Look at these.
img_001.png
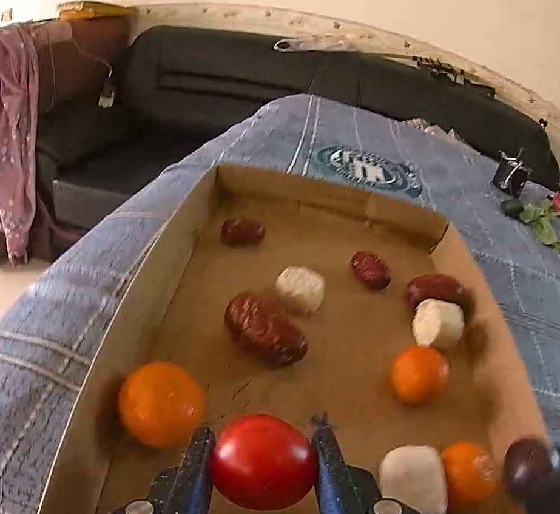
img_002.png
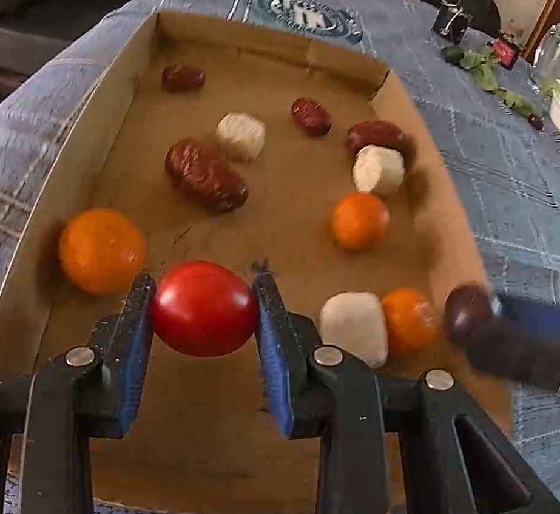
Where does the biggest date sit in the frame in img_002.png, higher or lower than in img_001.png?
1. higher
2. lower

1.

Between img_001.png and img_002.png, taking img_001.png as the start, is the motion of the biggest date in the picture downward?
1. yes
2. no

2.

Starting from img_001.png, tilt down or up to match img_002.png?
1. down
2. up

1.

